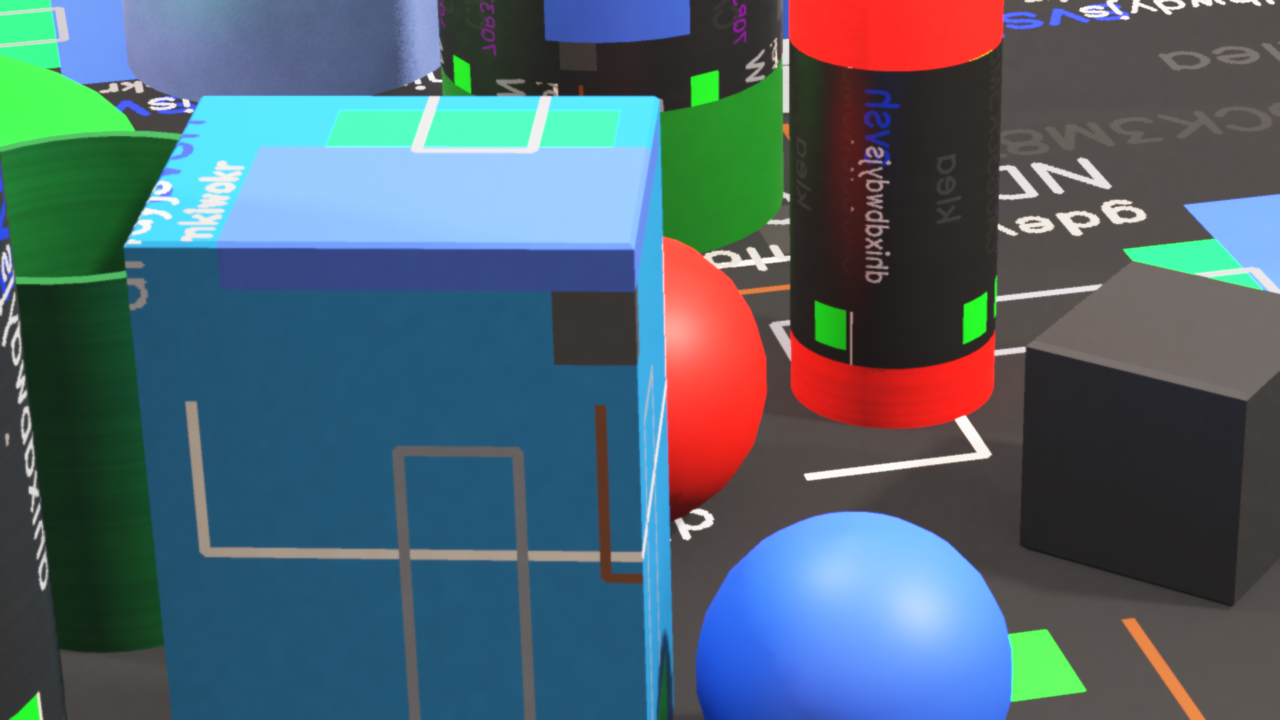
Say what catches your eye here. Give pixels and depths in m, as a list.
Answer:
- cube (1157, 433): 0.649 m

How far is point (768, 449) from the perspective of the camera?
72.3 centimetres

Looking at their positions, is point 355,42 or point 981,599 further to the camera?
point 355,42

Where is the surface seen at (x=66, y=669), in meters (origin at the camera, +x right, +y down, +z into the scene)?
(-0.114, 0.061, 0.645)

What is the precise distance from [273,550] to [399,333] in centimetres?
4.6

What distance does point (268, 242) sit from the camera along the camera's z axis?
0.516 metres

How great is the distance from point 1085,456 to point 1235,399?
0.038m

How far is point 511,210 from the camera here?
525 millimetres

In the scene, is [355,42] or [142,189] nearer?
[142,189]

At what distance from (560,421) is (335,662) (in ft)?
0.200

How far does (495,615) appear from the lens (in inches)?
21.37

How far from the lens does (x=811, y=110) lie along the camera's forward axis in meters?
0.708

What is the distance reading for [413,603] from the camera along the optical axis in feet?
1.781

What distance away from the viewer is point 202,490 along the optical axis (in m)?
0.536

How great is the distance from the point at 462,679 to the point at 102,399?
11.0cm

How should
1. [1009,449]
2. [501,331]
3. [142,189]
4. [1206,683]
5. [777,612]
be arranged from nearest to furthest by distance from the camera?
[501,331] < [777,612] < [1206,683] < [142,189] < [1009,449]

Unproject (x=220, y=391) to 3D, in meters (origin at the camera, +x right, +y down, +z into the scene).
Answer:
(-0.068, 0.005, 0.528)

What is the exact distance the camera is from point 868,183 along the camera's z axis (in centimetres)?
70.6
